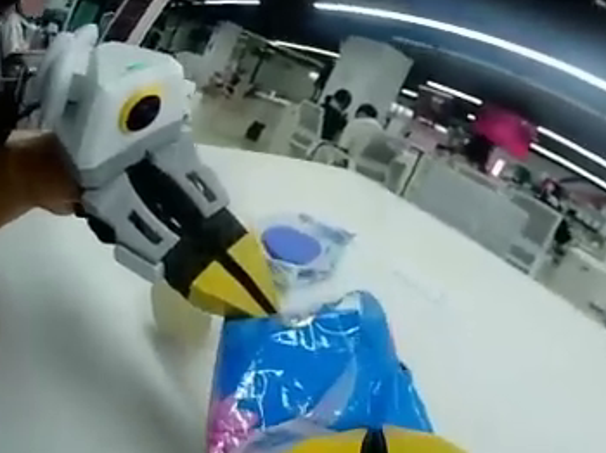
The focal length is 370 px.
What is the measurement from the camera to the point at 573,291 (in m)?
2.45

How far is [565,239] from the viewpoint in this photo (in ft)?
8.16

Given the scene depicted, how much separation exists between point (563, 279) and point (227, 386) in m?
3.22

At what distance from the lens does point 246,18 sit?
16.198ft

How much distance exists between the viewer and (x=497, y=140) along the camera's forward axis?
313.1cm

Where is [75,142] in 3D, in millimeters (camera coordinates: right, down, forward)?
(-123, -47, 165)

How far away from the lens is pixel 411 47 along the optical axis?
15.362ft

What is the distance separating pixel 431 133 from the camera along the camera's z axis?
391.6 cm

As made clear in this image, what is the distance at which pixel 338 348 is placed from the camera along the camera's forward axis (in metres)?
0.15

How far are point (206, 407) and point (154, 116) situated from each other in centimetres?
19.3

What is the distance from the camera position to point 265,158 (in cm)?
100.9

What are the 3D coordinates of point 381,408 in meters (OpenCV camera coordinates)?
(0.029, 0.071, 0.128)

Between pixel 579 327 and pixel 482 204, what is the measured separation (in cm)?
69.6

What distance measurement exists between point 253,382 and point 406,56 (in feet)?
17.90

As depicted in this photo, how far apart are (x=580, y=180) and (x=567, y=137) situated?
69.3cm

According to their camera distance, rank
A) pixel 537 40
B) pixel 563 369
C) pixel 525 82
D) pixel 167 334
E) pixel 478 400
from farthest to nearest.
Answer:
1. pixel 525 82
2. pixel 537 40
3. pixel 563 369
4. pixel 478 400
5. pixel 167 334

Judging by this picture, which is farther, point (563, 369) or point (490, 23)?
point (490, 23)

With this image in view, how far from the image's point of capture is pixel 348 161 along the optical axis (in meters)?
3.25

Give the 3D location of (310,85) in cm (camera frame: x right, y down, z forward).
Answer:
(5.0, -204.2, 506.4)

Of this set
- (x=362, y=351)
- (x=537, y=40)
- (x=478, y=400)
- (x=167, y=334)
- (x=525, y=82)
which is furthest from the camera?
(x=525, y=82)

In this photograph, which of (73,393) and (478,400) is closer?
(73,393)

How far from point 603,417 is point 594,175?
211.33 inches

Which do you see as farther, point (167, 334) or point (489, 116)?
point (489, 116)
